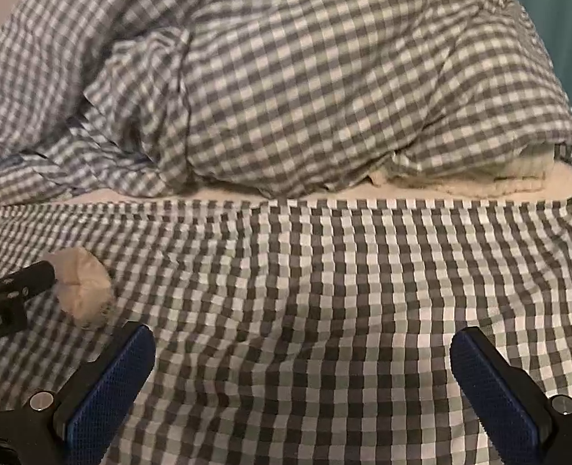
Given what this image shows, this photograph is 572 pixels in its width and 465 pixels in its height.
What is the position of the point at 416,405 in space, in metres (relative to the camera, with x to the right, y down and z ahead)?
(0.082, 0.112, 0.200)

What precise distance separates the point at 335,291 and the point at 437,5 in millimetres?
290

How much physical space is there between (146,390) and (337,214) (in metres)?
0.22

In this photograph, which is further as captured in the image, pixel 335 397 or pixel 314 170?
pixel 314 170

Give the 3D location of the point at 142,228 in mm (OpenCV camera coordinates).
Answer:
(-154, -4, 364)

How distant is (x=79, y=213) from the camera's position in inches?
15.60

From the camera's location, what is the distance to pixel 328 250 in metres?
0.30

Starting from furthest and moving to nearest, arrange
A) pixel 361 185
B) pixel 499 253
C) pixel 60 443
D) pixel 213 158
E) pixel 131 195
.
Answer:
pixel 131 195
pixel 361 185
pixel 213 158
pixel 499 253
pixel 60 443

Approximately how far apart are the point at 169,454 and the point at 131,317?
0.420 ft

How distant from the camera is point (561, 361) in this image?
0.614 feet

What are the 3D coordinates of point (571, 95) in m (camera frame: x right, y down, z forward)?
(1.243, -0.598, 1.101)

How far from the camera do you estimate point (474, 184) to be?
32.4cm

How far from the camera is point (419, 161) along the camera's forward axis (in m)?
0.33

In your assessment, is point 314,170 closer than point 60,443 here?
No

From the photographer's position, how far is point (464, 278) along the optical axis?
26.0cm

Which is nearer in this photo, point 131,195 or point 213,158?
point 213,158

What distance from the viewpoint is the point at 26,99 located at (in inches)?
13.47

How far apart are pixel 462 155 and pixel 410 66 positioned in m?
0.10

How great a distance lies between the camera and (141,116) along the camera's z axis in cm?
32.2

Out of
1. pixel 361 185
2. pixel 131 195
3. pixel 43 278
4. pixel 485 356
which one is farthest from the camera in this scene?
pixel 131 195

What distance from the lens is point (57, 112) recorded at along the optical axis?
35.1 cm

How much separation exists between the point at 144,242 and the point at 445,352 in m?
0.29

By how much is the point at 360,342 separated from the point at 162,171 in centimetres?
25.2
